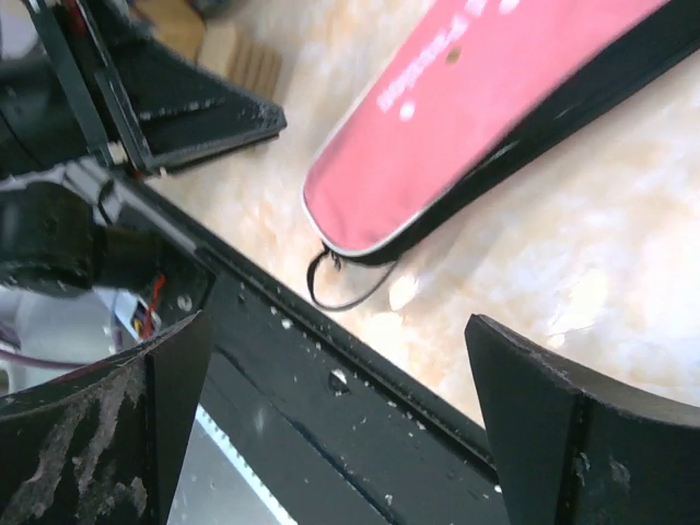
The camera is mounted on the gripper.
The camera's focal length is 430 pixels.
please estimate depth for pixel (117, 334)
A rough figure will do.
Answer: 19 inches, roughly.
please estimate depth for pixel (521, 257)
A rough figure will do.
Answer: 10 inches, roughly.
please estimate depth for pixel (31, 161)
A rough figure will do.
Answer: 9 inches, roughly.
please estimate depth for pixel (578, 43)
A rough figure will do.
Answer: 8 inches, roughly.
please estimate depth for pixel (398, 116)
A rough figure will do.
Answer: 10 inches, roughly.
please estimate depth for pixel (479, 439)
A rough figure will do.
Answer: 10 inches, roughly.
